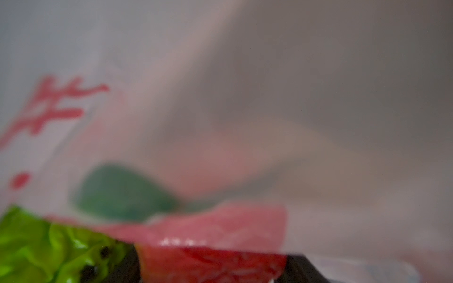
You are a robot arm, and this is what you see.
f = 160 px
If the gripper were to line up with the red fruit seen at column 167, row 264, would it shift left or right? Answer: The answer is left.
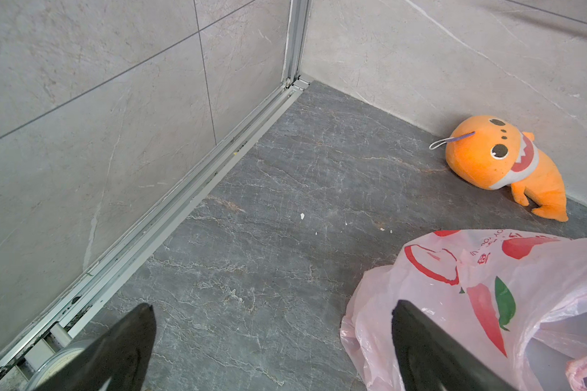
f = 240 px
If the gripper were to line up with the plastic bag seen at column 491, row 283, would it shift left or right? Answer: The answer is right.
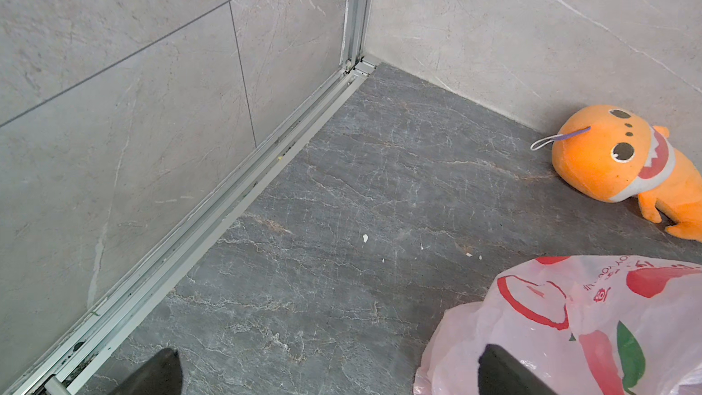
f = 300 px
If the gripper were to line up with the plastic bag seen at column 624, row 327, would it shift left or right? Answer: The answer is right.
